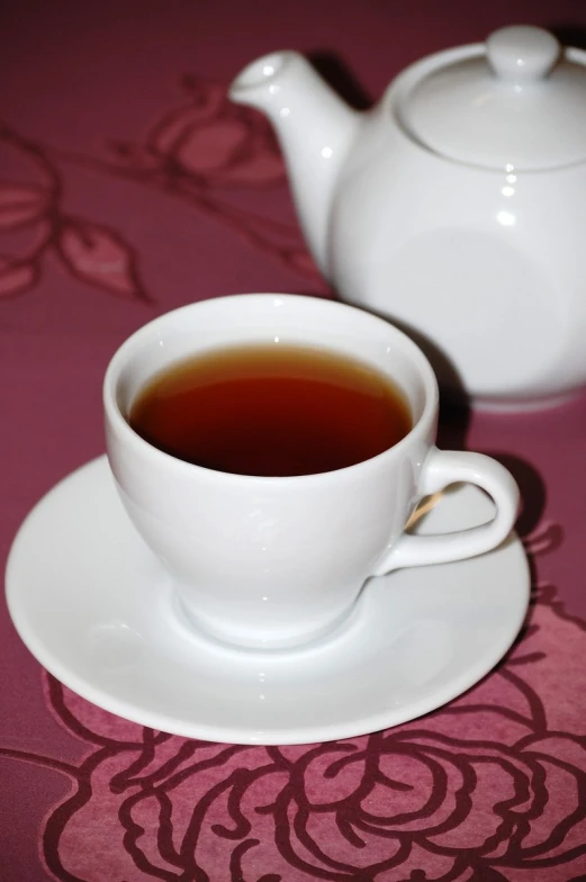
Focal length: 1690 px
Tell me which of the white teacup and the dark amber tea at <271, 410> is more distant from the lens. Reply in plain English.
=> Looking at the white teacup and the dark amber tea at <271, 410>, the one further back is the dark amber tea.
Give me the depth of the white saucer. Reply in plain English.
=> Measured from the camera, the white saucer is 450 mm away.
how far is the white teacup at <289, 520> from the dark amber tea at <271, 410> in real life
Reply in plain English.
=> From the dark amber tea at <271, 410> to the white teacup at <289, 520> it is 76 mm.
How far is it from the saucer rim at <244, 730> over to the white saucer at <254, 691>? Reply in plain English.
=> As the crow flies, the saucer rim at <244, 730> to the white saucer at <254, 691> is 19 mm.
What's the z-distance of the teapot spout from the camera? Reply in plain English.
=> Looking through the camera, the teapot spout is about 577 mm away.
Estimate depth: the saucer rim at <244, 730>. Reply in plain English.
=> The photo places the saucer rim at <244, 730> at a depth of 432 mm.
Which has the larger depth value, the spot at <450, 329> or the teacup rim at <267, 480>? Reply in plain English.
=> From the camera's viewpoint, the farther of the spot at <450, 329> and the teacup rim at <267, 480> is the spot at <450, 329>.
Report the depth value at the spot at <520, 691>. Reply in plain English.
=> In this image, the depth of the spot at <520, 691> is roughly 469 mm.
